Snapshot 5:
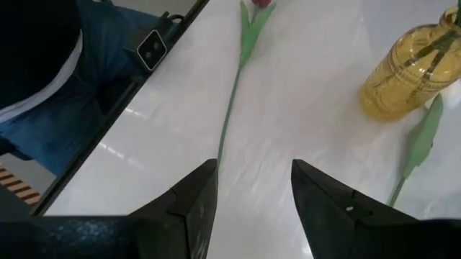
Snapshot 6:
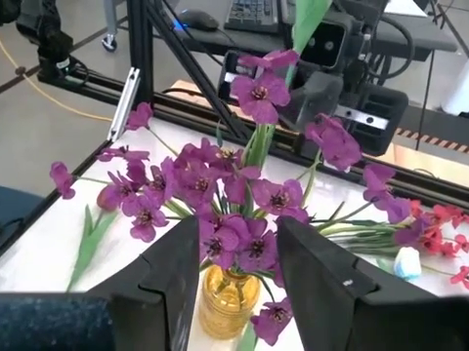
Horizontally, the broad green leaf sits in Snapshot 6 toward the left.
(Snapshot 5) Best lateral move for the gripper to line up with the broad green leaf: right.
